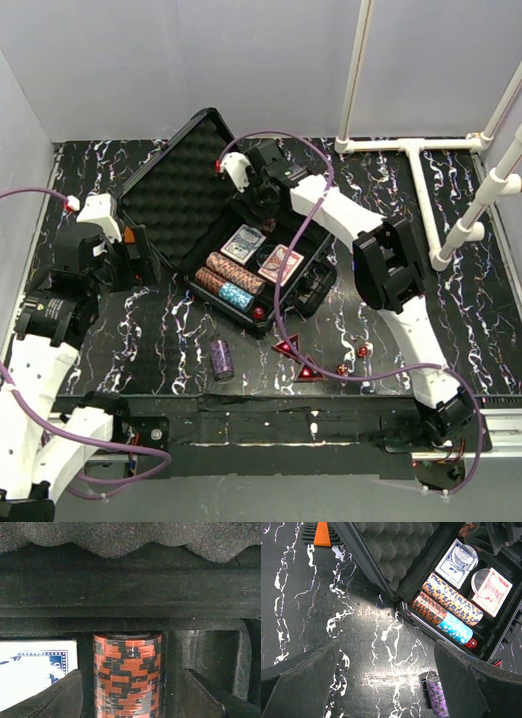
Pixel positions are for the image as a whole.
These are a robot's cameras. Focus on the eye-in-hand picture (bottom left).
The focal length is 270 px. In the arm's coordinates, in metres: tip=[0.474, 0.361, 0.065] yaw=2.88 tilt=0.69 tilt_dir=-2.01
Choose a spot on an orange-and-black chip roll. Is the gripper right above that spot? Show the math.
Orange-and-black chip roll: at (128, 691)
Going straight down, the gripper lands at: (132, 672)
Gap right in the picture ≈ -0.003 m
Gap up in the picture ≈ -0.008 m
Picture right, in the arm's axes = (cos(yaw), sin(yaw)) = (cos(2.88), sin(2.88)) = (-0.966, 0.259)
Picture up, in the arm's axes = (-sin(yaw), cos(yaw)) = (-0.259, -0.966)
Move = gap right * picture right + gap up * picture up = -0.003 * (-0.966, 0.259) + (-0.008) * (-0.259, -0.966) = (0.005, 0.007) m
Goal = tip + move = (0.474, 0.361) + (0.005, 0.007) = (0.479, 0.368) m
Distance to move = sqrt(0.005^2 + 0.007^2) = 0.009 m
Lined up (within 0.02 m)? 0.009 < 0.02, so yes
